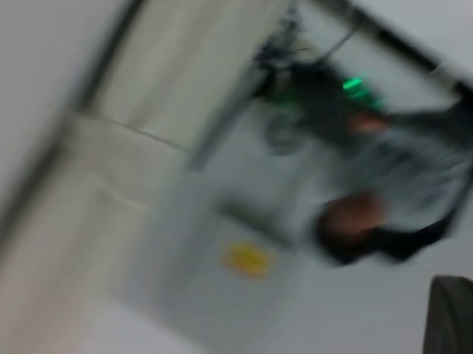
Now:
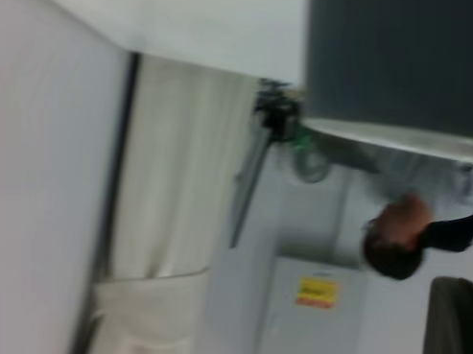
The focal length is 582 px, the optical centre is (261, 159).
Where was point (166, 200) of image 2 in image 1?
[177, 58]
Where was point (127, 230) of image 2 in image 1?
[127, 73]
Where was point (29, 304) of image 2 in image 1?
[23, 82]
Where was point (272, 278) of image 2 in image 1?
[204, 231]
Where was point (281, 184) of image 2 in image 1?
[245, 146]
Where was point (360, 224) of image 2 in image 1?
[305, 208]
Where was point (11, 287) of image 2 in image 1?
[20, 47]
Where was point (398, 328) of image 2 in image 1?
[304, 317]
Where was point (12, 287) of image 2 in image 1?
[20, 48]
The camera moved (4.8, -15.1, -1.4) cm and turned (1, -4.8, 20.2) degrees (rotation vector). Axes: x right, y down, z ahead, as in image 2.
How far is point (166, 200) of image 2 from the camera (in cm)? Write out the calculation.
Match in image 1: (177, 58)
Lens distortion: small
With the camera's turn undone = (177, 58) rotated by (-1, 4.8, -20.2) degrees = (198, 96)
Parallax in y = 96 - 200 = -104 px
Pixels from centre = 96 - 159 = -63 px
Depth = (focal length * move down - pixels from centre * move ahead) / parallax = (582 * (-15.1) - (-63) * (-1.4)) / (-104) = (-8788.2 - 88.2) / (-104) = -8876.4 / (-104) = 85.3 cm
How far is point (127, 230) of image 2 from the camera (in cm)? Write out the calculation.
Match in image 1: (127, 73)
Lens distortion: small
With the camera's turn undone = (127, 73) rotated by (-1, 4.8, -20.2) degrees = (158, 127)
Parallax in y = 127 - 230 = -103 px
Pixels from centre = 127 - 159 = -32 px
Depth = (focal length * move down - pixels from centre * move ahead) / parallax = (582 * (-15.1) - (-32) * (-1.4)) / (-103) = (-8788.2 - 44.8) / (-103) = -8833 / (-103) = 85.8 cm
